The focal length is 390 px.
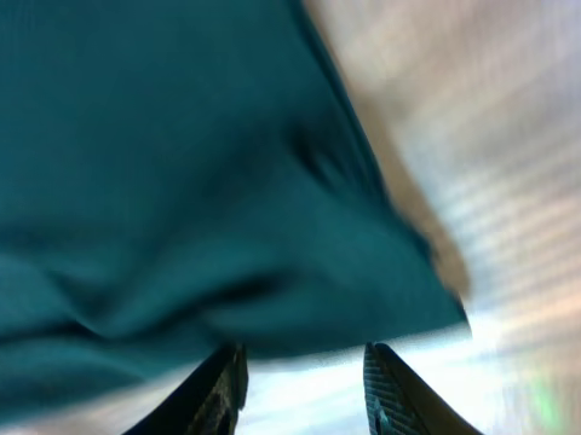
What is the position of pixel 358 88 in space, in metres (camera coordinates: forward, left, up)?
(0.116, -0.020, 0.038)

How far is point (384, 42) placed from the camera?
0.349 ft

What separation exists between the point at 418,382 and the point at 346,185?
0.08m

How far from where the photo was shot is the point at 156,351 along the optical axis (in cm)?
21.8

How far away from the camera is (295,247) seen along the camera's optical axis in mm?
156

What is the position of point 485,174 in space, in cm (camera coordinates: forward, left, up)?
(11.9, -6.1, 1.3)

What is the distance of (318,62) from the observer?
0.11 m

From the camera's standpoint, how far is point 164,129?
5.58 inches

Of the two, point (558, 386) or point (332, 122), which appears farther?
point (558, 386)

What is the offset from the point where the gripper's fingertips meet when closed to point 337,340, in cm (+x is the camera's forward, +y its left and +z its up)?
(8.4, -1.8, -2.2)

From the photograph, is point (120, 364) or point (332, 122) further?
point (120, 364)

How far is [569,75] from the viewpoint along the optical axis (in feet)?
0.32

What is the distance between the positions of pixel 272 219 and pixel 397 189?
4.9cm

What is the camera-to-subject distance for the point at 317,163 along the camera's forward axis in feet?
0.43

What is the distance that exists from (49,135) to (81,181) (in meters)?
0.02

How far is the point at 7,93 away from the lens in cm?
15.2

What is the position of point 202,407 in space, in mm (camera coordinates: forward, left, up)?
(63, 14, -30)

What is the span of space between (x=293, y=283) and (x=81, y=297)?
0.12 meters

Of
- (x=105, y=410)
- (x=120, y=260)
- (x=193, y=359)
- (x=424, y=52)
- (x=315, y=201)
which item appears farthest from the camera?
(x=105, y=410)

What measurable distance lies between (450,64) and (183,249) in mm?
126

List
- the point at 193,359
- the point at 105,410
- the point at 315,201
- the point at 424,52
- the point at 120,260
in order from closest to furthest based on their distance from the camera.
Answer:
the point at 424,52 → the point at 315,201 → the point at 120,260 → the point at 193,359 → the point at 105,410

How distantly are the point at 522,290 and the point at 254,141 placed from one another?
0.11 metres

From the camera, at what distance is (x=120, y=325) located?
0.706ft

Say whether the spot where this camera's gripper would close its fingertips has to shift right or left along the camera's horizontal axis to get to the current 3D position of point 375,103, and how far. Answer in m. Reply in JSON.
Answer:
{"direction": "right", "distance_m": 0.022}

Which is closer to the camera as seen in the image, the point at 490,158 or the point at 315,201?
the point at 490,158

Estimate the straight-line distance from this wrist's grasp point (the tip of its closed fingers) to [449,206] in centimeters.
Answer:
7.1

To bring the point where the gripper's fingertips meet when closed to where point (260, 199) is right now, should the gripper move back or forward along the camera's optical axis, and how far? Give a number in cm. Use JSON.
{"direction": "forward", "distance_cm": 5.3}
